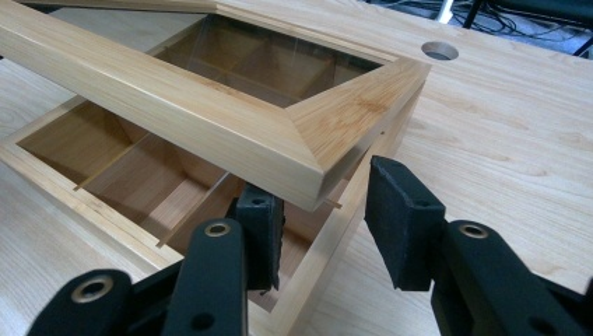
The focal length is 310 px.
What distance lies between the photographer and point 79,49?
0.105 meters

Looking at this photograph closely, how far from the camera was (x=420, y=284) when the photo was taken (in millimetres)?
77

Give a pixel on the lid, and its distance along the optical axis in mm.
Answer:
(210, 126), 82 mm

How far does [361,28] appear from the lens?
1.492 feet

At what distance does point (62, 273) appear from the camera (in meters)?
0.223

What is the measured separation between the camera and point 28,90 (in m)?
0.355

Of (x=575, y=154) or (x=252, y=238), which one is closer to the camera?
(x=252, y=238)

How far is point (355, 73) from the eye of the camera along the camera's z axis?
27.1cm

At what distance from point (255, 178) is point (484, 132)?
0.317m

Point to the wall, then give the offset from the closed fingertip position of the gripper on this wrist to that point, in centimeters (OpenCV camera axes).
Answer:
[350, 216], offset (2.2, 2.1, 5.8)

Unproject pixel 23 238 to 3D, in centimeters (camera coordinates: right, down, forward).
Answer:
(-21.7, 5.6, 24.0)

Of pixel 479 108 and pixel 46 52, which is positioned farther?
pixel 479 108

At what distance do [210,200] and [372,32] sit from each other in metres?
0.386

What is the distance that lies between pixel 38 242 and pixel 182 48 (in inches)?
7.96

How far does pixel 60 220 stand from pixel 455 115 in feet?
1.294

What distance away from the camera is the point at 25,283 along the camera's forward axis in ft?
0.717

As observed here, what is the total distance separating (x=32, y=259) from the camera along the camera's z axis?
0.229 meters

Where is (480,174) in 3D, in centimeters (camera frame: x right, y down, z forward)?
(17.3, 0.6, 28.4)

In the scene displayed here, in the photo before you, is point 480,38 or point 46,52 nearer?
point 46,52
